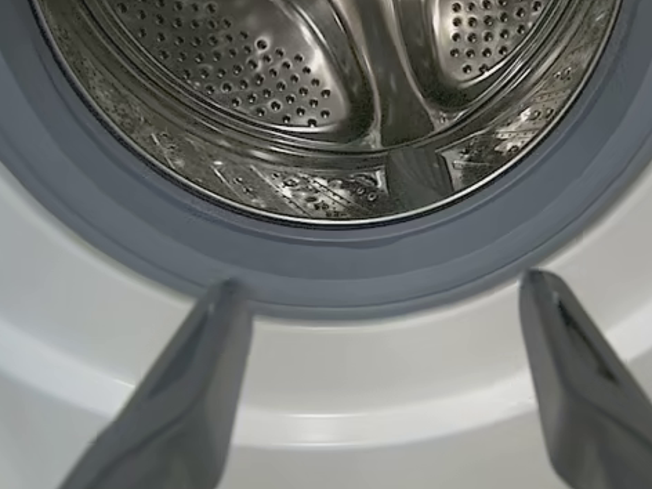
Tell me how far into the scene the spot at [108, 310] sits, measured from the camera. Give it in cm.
Roughly 35 cm
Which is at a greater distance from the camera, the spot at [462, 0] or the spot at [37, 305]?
The spot at [462, 0]
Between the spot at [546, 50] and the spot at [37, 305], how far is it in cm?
Roughly 47 cm
